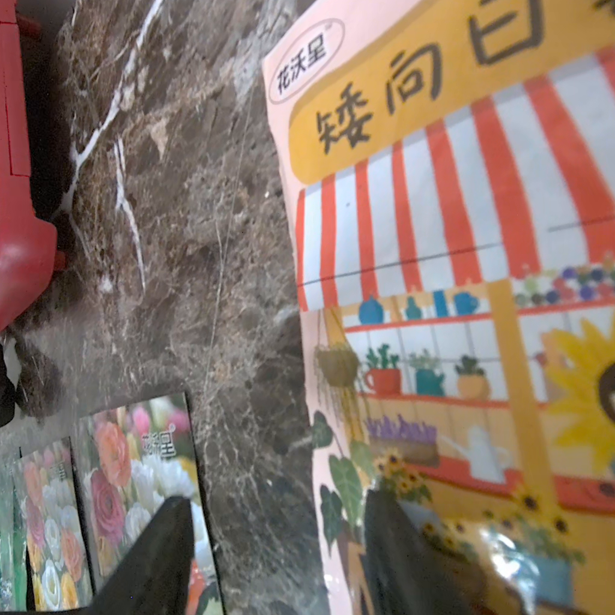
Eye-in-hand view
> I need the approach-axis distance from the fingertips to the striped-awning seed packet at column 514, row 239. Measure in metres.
0.007 metres
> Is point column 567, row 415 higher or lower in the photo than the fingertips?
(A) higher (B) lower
A
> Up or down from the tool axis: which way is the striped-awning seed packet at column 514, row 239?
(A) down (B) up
B
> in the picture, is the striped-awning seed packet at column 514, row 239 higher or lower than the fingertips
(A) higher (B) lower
A
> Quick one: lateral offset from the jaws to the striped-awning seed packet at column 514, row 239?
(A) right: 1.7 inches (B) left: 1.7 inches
A
